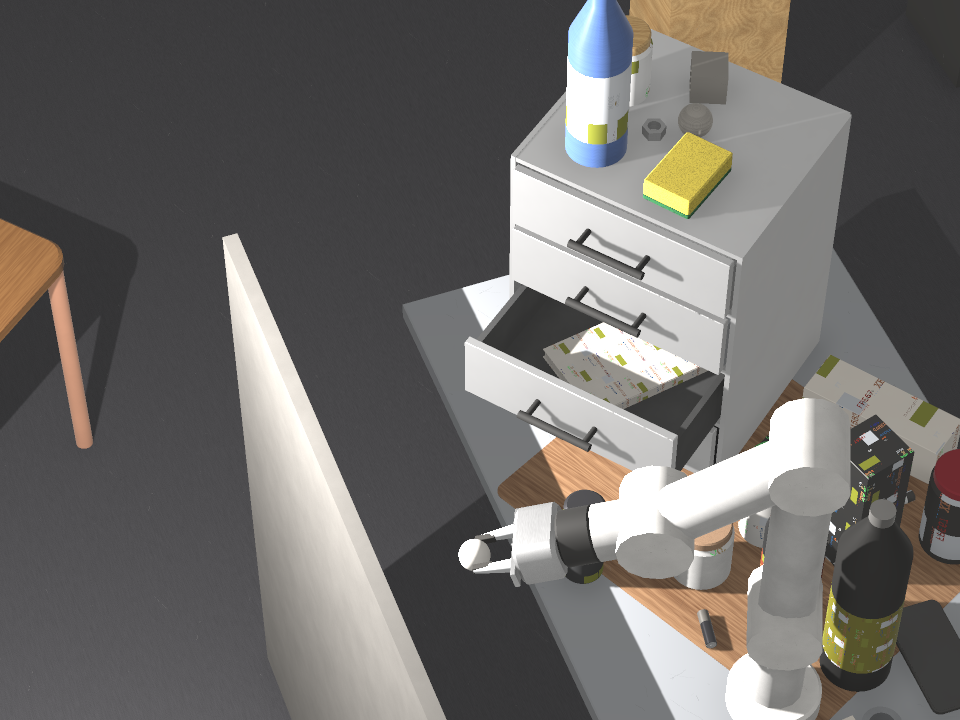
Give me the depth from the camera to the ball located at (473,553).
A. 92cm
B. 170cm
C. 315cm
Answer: C
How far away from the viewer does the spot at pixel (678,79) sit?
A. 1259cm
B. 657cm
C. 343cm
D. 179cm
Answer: C
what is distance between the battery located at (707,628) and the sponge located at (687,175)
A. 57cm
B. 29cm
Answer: A
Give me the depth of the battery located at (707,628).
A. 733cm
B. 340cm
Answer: B
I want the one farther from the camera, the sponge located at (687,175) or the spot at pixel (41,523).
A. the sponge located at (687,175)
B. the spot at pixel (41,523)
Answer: B
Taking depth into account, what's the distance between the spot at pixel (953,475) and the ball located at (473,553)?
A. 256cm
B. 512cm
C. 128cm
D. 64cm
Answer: D
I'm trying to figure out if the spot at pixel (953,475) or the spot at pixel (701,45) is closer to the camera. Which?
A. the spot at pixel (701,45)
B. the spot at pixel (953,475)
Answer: B
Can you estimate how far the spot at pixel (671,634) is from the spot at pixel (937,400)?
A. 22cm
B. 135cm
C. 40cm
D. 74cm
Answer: B
